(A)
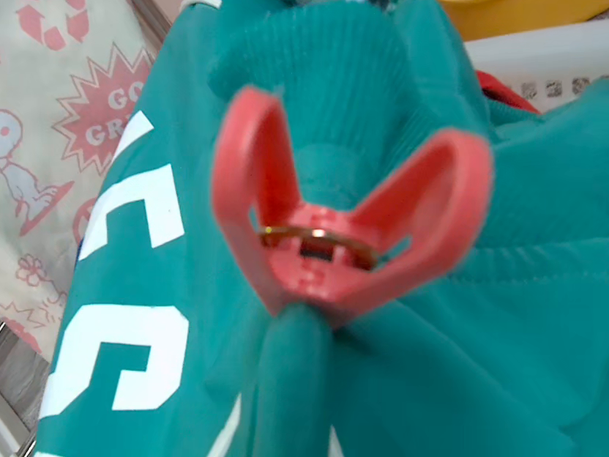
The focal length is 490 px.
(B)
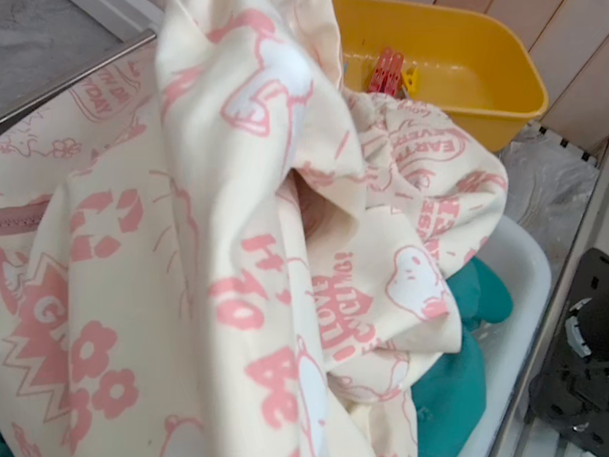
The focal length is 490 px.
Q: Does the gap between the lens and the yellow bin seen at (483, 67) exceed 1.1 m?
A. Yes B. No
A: B
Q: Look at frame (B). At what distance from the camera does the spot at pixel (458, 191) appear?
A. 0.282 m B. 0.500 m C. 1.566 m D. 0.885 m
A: A
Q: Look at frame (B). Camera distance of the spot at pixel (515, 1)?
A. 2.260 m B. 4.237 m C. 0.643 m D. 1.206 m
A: C
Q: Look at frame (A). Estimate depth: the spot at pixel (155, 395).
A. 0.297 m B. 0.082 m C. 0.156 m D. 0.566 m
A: C
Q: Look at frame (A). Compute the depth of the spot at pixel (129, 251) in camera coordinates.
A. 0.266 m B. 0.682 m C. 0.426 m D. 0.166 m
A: D
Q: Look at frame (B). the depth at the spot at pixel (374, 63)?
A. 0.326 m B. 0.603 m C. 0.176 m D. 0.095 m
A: B
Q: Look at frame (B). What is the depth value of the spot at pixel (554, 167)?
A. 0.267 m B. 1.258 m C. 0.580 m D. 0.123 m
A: C
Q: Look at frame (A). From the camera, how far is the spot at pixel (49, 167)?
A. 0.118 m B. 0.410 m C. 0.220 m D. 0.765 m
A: C
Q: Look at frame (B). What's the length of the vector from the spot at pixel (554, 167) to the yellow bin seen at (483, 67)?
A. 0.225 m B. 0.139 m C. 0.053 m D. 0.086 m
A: B
